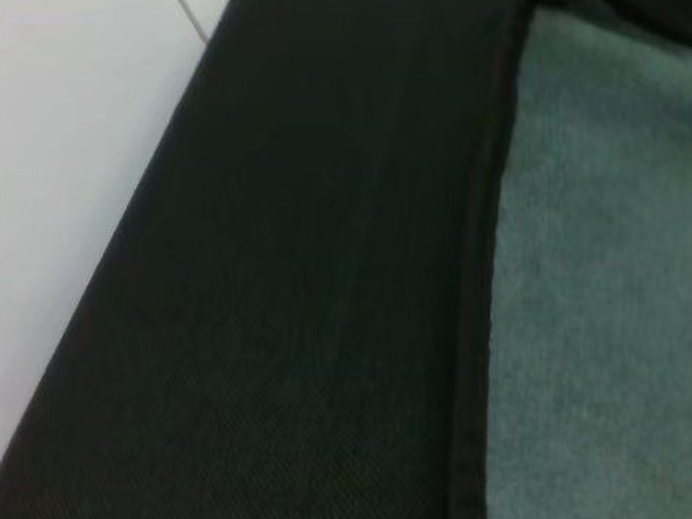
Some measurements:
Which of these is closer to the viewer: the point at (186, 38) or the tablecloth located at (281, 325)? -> The tablecloth located at (281, 325).
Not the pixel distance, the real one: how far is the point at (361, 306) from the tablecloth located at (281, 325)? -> 3.4 cm.
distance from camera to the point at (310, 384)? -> 34.5 cm.
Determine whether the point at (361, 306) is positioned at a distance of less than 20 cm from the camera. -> No.
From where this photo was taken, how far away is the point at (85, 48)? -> 42.8 cm.
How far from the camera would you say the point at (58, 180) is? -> 41.2 cm.
